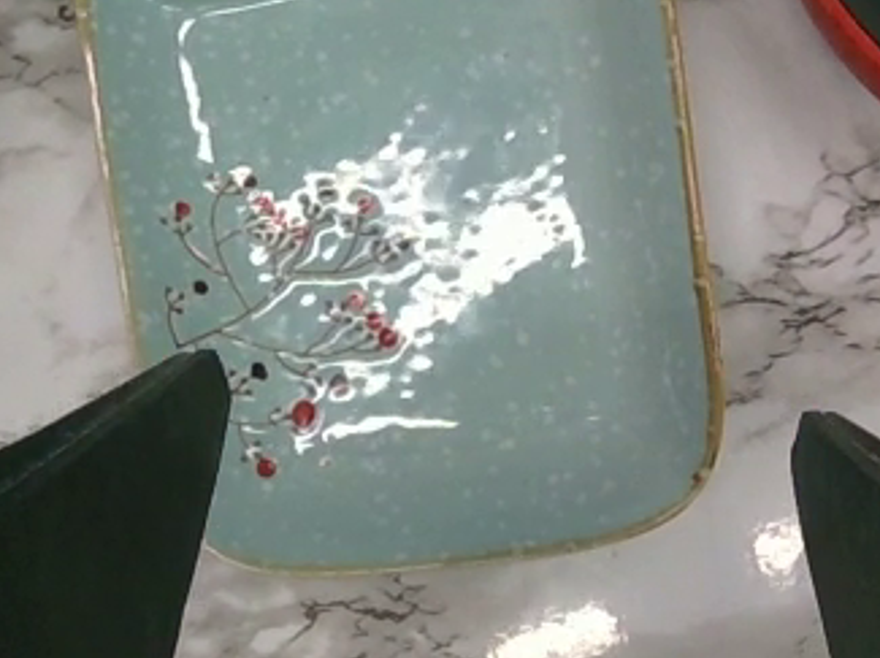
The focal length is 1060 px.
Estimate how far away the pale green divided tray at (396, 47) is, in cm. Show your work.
Real size ≈ 13.6 cm
Edge pixels: (99, 133), (678, 53)
Size in pixels = √((678 − 99)² + (133 − 53)²) = 585 px
Distance from the camera = focal length × real size ÷ size in pixels = 1060 × 13.6 ÷ 585 = 24.6 cm
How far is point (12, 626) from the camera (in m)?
0.095
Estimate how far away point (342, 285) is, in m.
0.261
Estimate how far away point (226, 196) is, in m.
0.261
